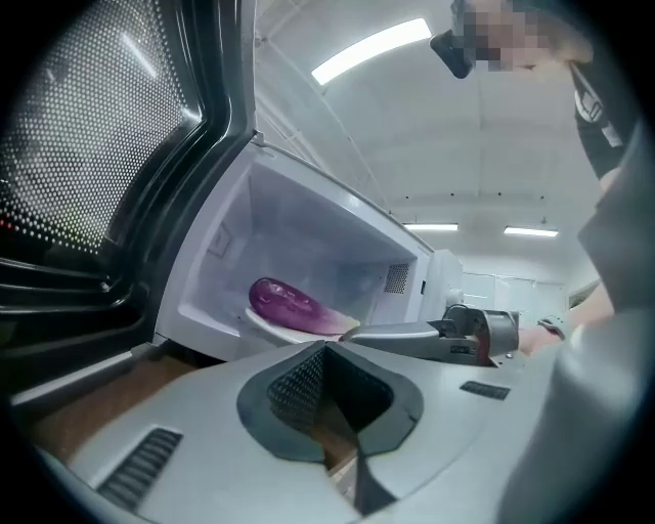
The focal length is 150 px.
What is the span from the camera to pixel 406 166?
2.601m

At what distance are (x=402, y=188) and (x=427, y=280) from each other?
3.704 metres

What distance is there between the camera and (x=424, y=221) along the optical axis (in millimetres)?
3554

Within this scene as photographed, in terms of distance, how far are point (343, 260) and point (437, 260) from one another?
23.2 cm

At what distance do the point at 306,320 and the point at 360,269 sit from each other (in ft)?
0.782

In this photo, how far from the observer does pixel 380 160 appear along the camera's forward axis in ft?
8.848

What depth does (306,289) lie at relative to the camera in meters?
0.424

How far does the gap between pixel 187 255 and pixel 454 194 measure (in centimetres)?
415.9

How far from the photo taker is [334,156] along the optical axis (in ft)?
8.408

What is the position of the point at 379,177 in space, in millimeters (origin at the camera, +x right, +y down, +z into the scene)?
(1138, -1887, 3100)

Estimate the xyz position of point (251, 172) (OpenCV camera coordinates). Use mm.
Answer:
(-91, -107, 157)

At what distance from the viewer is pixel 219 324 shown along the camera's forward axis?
0.129 metres

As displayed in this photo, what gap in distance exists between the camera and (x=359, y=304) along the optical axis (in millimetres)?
324

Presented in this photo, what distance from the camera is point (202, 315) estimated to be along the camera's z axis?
0.410 feet

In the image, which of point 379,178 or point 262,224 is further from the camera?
point 379,178

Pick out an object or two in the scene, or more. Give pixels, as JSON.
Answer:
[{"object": "silver round hub", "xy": [496, 333]}]

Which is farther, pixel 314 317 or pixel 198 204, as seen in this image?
pixel 314 317
